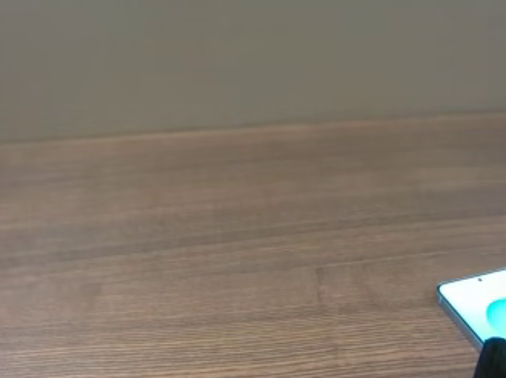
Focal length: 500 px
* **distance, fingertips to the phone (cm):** 29
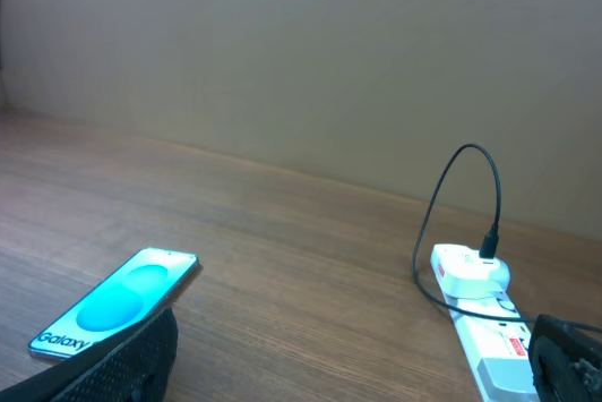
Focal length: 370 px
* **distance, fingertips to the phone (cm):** 33
